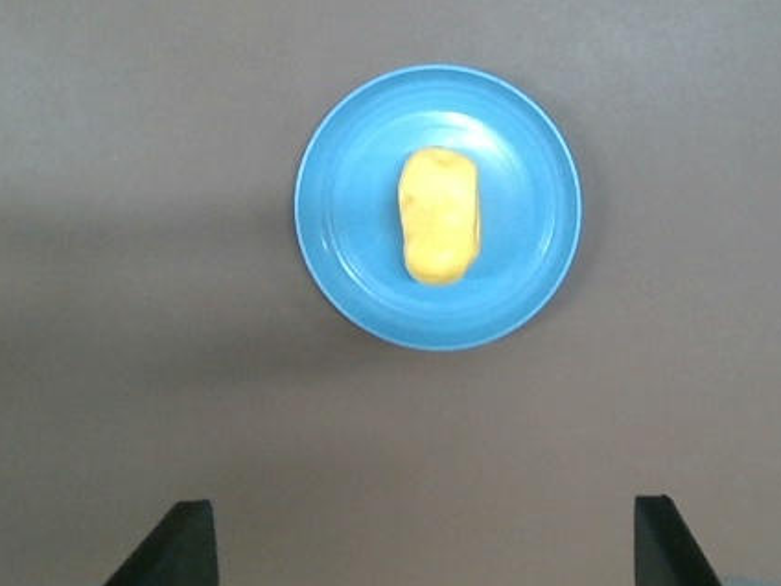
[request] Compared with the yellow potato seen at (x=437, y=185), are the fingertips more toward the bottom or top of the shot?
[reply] Bottom
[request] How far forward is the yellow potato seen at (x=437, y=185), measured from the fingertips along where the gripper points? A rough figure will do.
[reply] 31 centimeters
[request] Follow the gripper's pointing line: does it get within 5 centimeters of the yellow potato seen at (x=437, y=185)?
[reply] No
